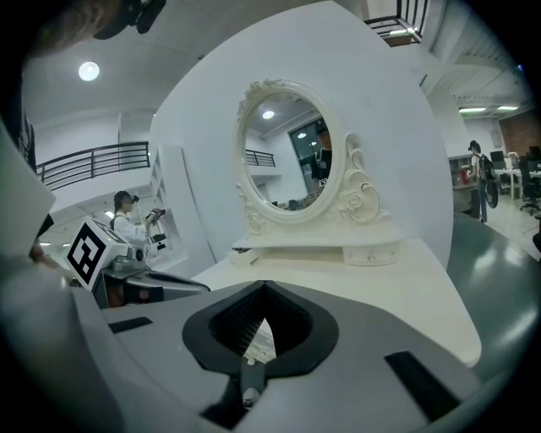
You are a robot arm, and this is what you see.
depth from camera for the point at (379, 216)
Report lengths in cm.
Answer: 36.2 centimeters
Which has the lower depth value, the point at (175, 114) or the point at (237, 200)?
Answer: the point at (237, 200)
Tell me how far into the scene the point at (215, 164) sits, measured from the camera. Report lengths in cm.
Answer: 86.6 centimeters
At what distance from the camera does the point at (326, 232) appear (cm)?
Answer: 47.1 centimeters
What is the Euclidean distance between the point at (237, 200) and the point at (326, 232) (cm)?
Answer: 58.1 centimeters
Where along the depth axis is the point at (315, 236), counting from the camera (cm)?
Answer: 48.1 centimeters
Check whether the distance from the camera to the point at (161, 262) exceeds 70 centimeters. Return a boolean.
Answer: true
